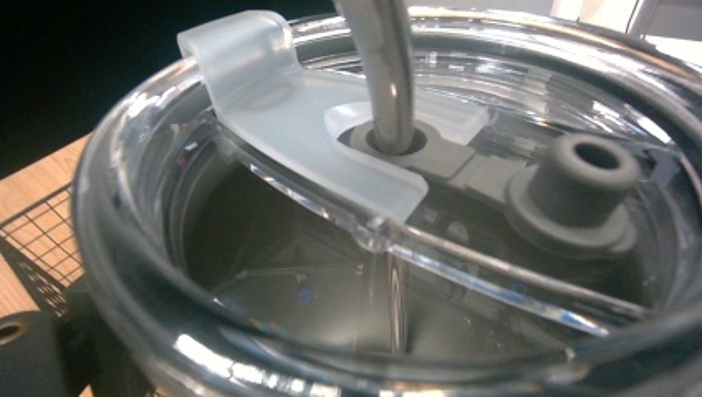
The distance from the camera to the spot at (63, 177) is 38.6 centimetres.
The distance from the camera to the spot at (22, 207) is 35.7 centimetres.
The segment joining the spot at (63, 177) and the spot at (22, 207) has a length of 4.6 centimetres.
